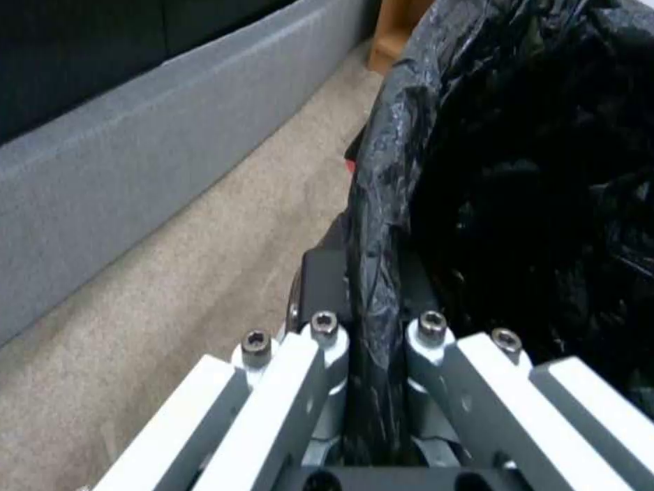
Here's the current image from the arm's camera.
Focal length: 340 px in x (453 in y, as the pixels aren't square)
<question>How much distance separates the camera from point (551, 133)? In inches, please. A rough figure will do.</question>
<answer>7 in</answer>
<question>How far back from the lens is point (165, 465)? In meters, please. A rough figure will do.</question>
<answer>0.06 m</answer>
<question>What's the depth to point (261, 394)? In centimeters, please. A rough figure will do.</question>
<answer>7 cm</answer>
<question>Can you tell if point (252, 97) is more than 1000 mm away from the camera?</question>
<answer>No</answer>
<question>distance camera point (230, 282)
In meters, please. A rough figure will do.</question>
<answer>0.53 m</answer>
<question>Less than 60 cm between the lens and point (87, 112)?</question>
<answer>Yes</answer>
